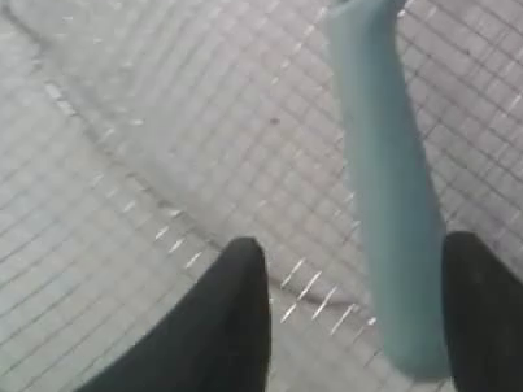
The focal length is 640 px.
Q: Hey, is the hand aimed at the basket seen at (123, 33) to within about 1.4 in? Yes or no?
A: No.
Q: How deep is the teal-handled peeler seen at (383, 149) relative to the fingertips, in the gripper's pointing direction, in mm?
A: 35 mm.
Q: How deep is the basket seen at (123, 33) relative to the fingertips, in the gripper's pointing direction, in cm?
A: 9.4 cm.
